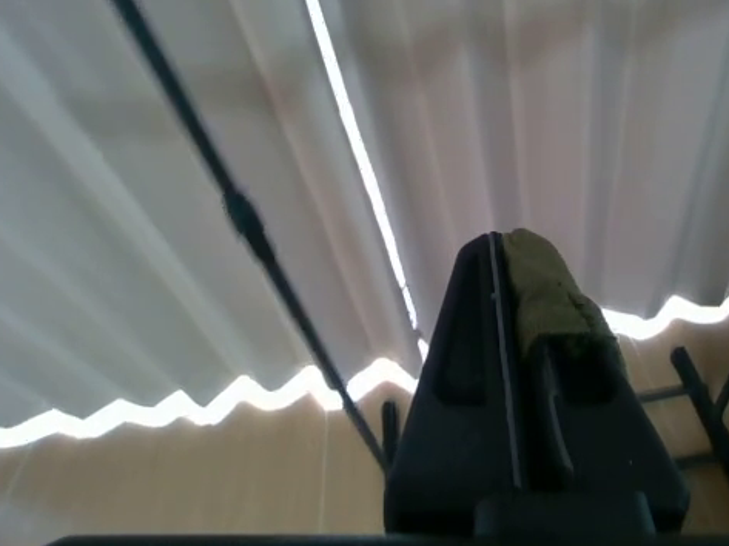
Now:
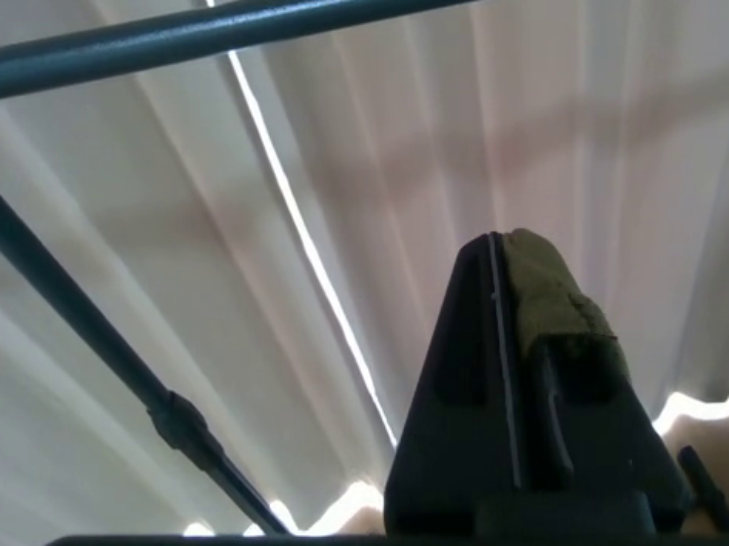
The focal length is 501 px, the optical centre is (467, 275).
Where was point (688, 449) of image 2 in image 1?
[680, 349]
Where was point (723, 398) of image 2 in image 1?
[717, 303]
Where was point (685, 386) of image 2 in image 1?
[681, 290]
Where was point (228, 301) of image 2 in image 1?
[276, 166]
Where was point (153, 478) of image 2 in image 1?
[207, 332]
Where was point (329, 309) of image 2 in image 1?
[361, 179]
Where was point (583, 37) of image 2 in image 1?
out of view
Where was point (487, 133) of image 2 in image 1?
[507, 18]
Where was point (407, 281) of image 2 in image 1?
[431, 160]
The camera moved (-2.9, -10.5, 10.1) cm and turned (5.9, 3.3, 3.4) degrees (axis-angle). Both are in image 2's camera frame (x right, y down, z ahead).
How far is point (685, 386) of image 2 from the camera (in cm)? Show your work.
Same point in image 1: (681, 290)
Lens distortion: small
With the camera's turn undone = (681, 290) rotated by (-5.9, -3.3, -3.4) degrees = (651, 329)
Parallax in y = 329 - 386 = -57 px
Pixels from centre = 329 - 275 = 54 px
Depth = (focal length * move down - pixels from centre * move ahead) / parallax = (501 * (-10.5) - 54 * 10.1) / (-57) = (-5260.5 - 545.4) / (-57) = -5805.9 / (-57) = 101.9 cm
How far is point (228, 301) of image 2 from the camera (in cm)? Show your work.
Same point in image 1: (276, 166)
Lens distortion: small
With the camera's turn undone = (276, 166) rotated by (-5.9, -3.3, -3.4) degrees = (241, 229)
Parallax in y = 229 - 301 = -72 px
Pixels from centre = 229 - 275 = -46 px
Depth = (focal length * move down - pixels from centre * move ahead) / parallax = (501 * (-10.5) - (-46) * 10.1) / (-72) = (-5260.5 - (-464.6)) / (-72) = -4795.9 / (-72) = 66.6 cm
